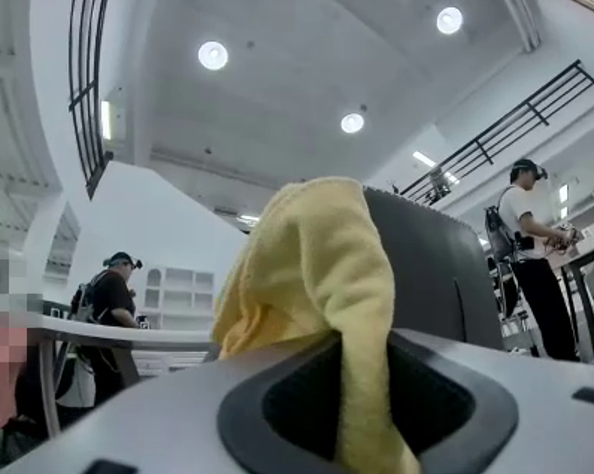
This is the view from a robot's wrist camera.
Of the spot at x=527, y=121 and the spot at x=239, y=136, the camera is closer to the spot at x=527, y=121.
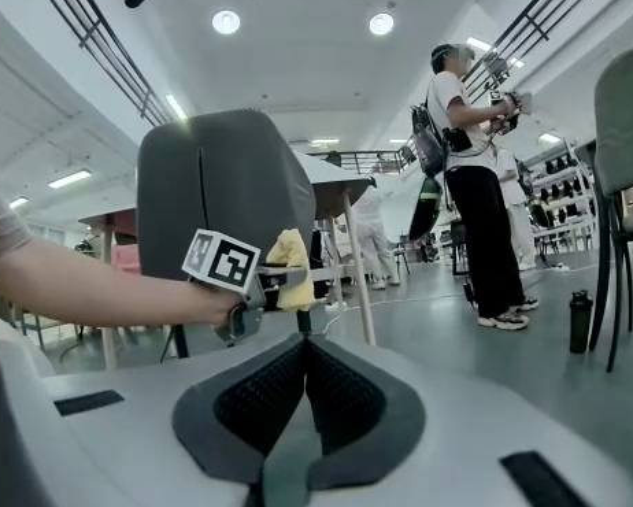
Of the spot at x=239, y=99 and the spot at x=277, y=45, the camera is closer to the spot at x=277, y=45.
